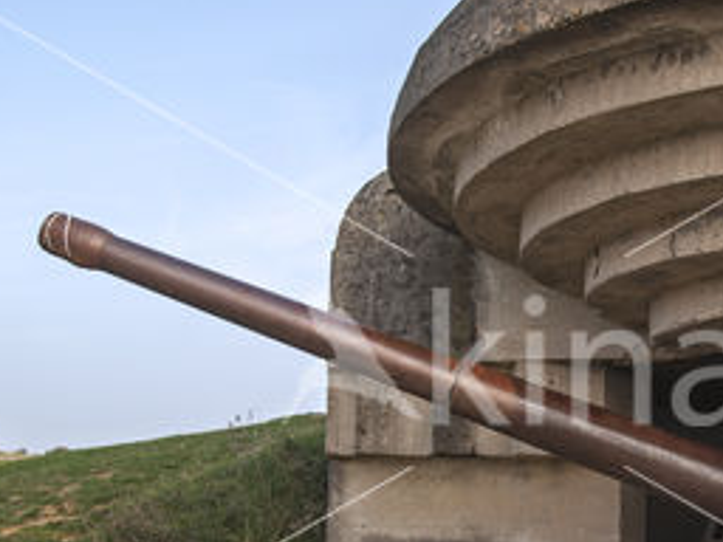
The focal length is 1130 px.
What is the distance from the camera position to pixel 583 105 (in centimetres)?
324

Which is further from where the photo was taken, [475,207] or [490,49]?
[475,207]

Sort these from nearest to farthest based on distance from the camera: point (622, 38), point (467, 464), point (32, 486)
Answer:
point (622, 38), point (467, 464), point (32, 486)

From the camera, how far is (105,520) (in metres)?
6.90

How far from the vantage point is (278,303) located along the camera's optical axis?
406 cm

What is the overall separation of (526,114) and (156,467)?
564cm

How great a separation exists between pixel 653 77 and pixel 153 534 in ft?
14.6

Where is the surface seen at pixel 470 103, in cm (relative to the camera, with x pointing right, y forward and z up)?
(35, 359, 53)

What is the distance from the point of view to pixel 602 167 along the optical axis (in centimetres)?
350

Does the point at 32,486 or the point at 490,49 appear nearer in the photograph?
the point at 490,49

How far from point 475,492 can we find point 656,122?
238 centimetres

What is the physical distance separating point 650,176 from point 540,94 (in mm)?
416

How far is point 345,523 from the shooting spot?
5.32 metres

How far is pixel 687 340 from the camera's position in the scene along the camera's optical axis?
155 inches

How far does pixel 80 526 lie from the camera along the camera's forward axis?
704 centimetres

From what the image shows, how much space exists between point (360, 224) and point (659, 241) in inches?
88.5

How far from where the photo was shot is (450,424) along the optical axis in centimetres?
503

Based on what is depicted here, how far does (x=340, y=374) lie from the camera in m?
5.29

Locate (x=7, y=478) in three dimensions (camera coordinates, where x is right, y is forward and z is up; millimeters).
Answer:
(-2604, 8732, -1561)

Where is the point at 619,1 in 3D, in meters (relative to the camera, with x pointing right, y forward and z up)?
(0.68, 2.93, 0.70)

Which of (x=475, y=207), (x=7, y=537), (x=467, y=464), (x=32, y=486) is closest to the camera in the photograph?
(x=475, y=207)

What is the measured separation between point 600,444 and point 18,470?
6710 millimetres

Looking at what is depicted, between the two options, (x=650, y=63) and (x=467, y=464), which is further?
(x=467, y=464)
